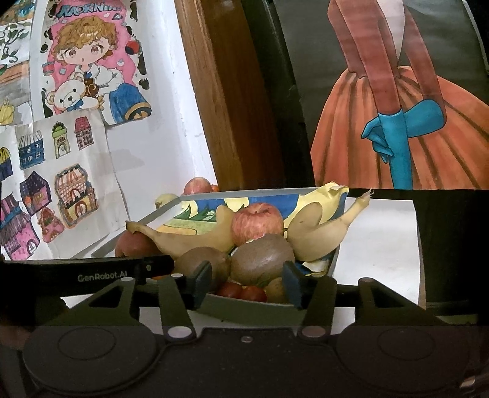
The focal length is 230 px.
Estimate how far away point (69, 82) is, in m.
0.291
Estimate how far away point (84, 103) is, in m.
0.330
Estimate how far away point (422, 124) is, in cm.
43.8
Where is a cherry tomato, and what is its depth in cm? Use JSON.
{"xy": [229, 289], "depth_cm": 19.8}
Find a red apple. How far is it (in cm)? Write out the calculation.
Pixel: (255, 220)
Edges: (231, 227), (281, 216)
Span in the image = sqrt((281 - 231)^2 + (227 - 216)^2) = 51 px
Real span: about 6.2 cm
Distance from the camera = focal length * real span / span in the image = 230 * 6.2 / 51 = 28.0 cm
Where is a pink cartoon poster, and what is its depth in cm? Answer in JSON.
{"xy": [92, 60], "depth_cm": 31.7}
